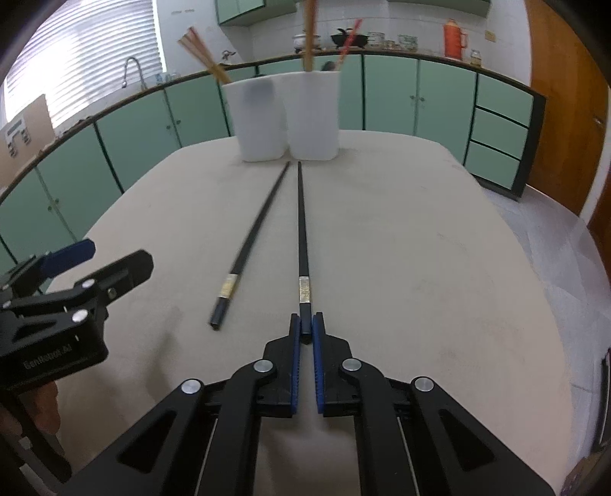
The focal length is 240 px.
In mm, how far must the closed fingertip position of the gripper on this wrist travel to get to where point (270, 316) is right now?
23

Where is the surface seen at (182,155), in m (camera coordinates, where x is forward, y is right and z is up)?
(0.403, -0.254, 0.215)

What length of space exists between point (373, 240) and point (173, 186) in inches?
11.29

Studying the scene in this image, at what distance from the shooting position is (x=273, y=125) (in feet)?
0.882

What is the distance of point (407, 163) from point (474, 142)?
131.4 centimetres

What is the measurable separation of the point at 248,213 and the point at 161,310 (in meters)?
0.119

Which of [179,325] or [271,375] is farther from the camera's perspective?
[179,325]

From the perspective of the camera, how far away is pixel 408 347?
113 mm

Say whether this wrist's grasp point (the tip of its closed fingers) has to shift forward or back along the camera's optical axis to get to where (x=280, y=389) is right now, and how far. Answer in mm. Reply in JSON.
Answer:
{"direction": "back", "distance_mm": 61}

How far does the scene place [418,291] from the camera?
137mm

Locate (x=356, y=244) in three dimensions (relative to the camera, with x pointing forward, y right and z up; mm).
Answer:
(172, 38, 11)

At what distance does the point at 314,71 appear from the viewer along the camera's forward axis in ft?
0.652

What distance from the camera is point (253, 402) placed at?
6.2cm

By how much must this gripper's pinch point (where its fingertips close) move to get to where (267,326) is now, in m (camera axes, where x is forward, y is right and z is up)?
(0.002, -0.024, -0.002)

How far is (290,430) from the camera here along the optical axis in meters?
0.089

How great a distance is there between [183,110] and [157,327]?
1.609 meters

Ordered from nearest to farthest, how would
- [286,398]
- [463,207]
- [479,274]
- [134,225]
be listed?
[286,398], [479,274], [463,207], [134,225]

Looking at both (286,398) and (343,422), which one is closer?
(286,398)

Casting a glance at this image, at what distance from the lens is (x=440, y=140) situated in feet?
3.828

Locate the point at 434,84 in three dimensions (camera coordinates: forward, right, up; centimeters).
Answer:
(93.4, 75.8, 103.2)

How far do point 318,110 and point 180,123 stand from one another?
1447 mm

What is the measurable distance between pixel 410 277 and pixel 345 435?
0.106m

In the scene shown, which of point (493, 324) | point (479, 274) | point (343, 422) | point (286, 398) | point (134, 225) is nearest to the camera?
point (286, 398)

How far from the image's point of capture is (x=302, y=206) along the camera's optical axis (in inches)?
8.20

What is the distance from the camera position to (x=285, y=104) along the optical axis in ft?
0.801

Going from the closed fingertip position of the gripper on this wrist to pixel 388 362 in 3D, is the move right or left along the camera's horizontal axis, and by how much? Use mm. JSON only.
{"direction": "right", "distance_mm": 42}
